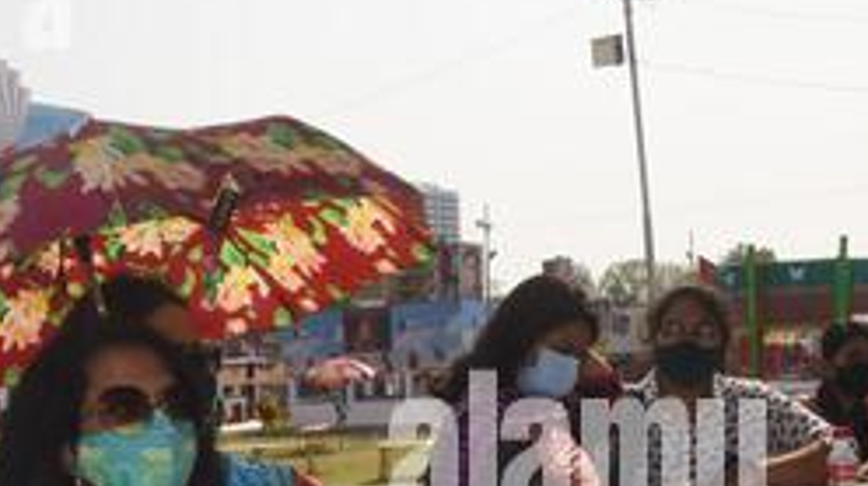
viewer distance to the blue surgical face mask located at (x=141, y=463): 7 feet.
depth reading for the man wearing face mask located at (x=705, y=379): 12 feet.
